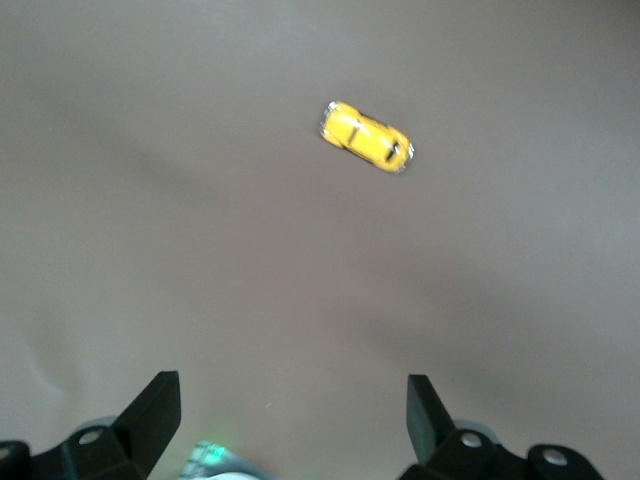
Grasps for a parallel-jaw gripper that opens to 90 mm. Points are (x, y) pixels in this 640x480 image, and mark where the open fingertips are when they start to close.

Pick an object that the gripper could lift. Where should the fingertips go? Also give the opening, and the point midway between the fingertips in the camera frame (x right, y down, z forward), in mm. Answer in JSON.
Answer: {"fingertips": [[354, 162], [381, 112]], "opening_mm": 66, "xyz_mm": [54, -125, 466]}

